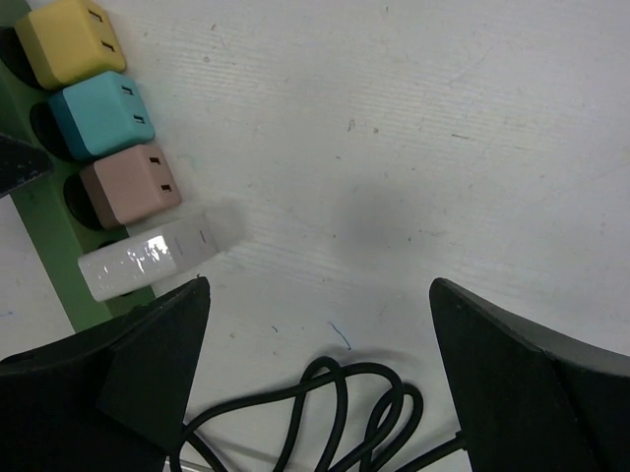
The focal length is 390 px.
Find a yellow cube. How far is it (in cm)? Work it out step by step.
Location: (71, 44)
Edges: (30, 60), (112, 27)
Size in pixels = √((112 − 30)² + (60 − 27)²) = 88 px
True size ≈ 4.9 cm
Distance = focal length × true size / size in pixels = 390 × 4.9 / 88 = 21.7 cm
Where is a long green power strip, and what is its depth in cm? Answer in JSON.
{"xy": [62, 240], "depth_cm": 22.1}
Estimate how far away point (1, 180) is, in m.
0.178
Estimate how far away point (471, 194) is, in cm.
22.6
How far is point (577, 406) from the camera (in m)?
0.064
